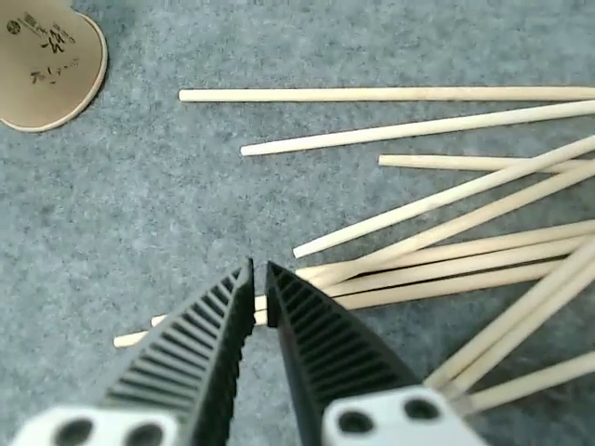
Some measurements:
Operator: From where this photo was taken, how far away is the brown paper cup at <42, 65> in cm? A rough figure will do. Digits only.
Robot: 19
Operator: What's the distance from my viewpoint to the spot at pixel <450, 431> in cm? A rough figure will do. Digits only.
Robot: 7
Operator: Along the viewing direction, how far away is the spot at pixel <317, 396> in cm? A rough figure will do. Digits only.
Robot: 8
